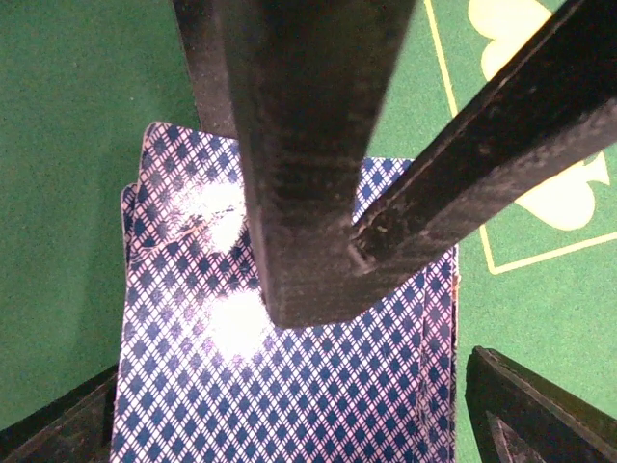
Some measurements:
**Question:** Is point (149,371) less than 30 millimeters out from the lens?
**Answer:** nope

**Question:** What is the distance between the camera and point (539,279)? A rough figure will do. Use a full sentence.
**Answer:** The camera sees point (539,279) at a depth of 112 millimeters.

**Question:** Estimate the camera's range to point (90,76). A rough figure will do. Use a full sentence.
**Answer:** The estimated depth of point (90,76) from the camera is 94 millimeters.

